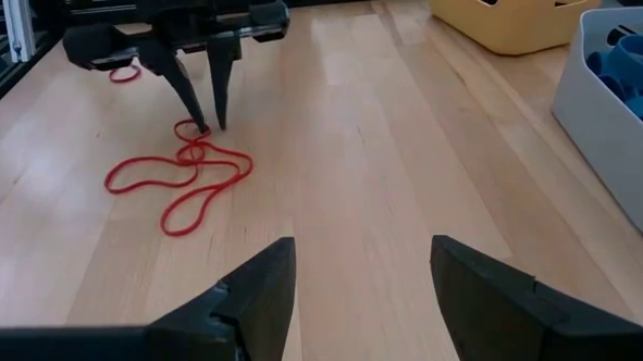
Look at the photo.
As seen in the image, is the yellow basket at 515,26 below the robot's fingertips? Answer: no
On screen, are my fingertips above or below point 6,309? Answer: above
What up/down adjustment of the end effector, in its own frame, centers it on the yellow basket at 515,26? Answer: up: 9.4 cm
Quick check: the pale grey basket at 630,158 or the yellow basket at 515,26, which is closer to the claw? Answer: pale grey basket
